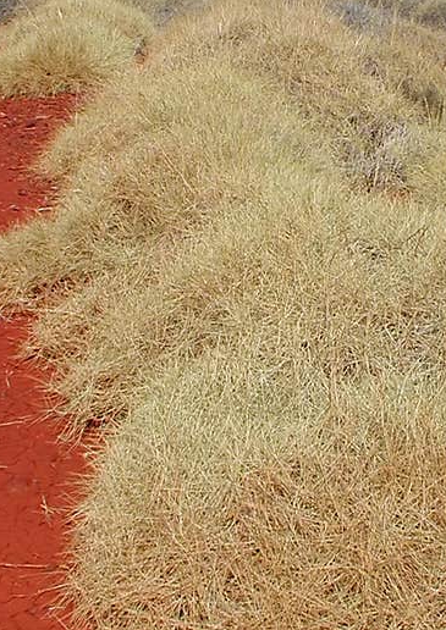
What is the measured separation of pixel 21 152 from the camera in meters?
8.47

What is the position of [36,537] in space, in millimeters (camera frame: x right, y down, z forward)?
(-655, 782, 3925)

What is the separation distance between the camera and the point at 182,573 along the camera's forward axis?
3.24 metres

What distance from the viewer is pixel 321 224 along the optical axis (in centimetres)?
484

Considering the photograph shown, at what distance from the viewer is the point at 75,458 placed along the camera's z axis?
14.5 feet

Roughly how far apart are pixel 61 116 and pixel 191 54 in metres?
1.59

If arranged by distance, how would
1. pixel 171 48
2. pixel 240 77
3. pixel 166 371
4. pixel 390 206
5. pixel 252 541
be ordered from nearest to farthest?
pixel 252 541, pixel 166 371, pixel 390 206, pixel 240 77, pixel 171 48

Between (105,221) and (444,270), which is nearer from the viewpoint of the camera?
(444,270)

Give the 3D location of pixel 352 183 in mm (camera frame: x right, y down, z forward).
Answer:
(765, -778, 6137)

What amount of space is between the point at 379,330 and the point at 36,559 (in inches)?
58.5

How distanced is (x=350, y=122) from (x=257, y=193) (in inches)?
79.3

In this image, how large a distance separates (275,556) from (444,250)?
1806mm

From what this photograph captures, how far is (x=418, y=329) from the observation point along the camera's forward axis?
13.3ft

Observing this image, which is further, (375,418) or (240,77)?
(240,77)

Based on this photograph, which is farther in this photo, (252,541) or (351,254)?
(351,254)

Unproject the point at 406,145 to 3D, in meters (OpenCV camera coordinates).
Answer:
(1.21, -1.12, 6.82)

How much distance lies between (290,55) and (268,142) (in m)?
1.98

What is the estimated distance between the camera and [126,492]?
3.58 m

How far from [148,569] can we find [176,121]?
3.83 m

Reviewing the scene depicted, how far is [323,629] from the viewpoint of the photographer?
3.04 m

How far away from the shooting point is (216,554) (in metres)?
3.23

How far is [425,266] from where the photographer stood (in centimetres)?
434

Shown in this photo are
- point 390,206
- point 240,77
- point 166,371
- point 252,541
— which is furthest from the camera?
point 240,77
